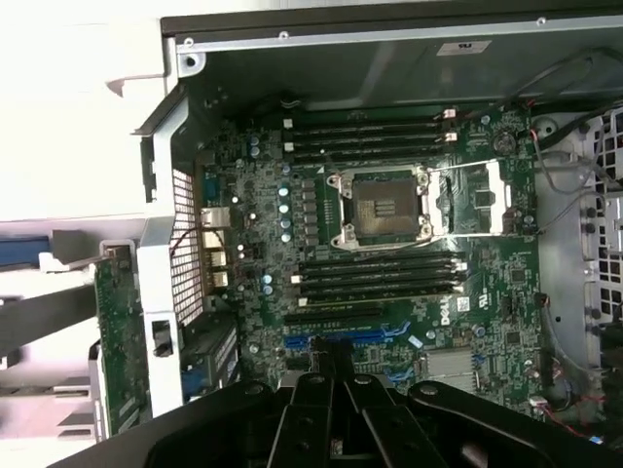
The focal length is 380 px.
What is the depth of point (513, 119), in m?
0.344
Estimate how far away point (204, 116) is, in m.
0.257
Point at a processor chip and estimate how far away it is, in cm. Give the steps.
Position in the image: (385, 205)
Edges: (355, 208), (417, 206)
Span in the image = √((417 - 355)² + (208 - 206)²) = 62 px
Real span ≈ 5.6 cm
Distance from the camera = focal length × real span / span in the image = 380 × 5.6 / 62 = 34.3 cm
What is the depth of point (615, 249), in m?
0.276
